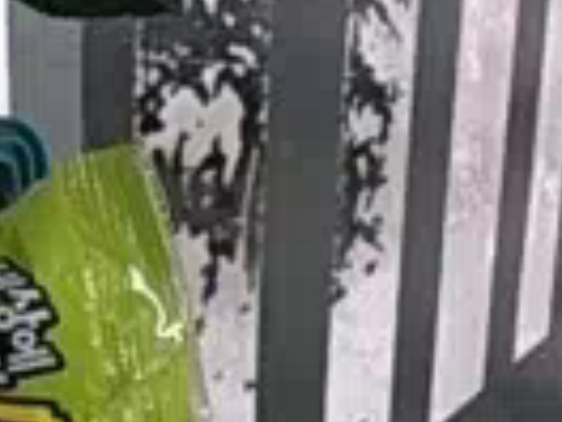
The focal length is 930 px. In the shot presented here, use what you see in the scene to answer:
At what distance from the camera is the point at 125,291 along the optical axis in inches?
7.96

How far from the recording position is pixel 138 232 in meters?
0.207

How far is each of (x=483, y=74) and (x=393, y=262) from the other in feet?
2.761

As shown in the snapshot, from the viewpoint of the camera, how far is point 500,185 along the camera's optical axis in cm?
344.4

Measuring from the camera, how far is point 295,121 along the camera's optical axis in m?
2.146

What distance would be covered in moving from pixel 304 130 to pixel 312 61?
155 millimetres

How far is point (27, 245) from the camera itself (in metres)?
0.199

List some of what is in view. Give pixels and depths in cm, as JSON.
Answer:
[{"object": "green chip bag", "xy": [61, 326], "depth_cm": 19.7}]

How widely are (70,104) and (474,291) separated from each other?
2.079 m

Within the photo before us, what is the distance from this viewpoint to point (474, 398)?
350.9 cm

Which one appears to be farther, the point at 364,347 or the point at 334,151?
the point at 364,347

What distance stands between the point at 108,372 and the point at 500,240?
3.447 m

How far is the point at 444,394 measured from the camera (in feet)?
10.549

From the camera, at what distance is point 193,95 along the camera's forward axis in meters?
1.829

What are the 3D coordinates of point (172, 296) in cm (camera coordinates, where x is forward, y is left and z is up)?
(20.8, 2.2, -1.8)

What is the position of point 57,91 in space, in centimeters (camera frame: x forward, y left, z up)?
(155.6, 32.2, 17.7)
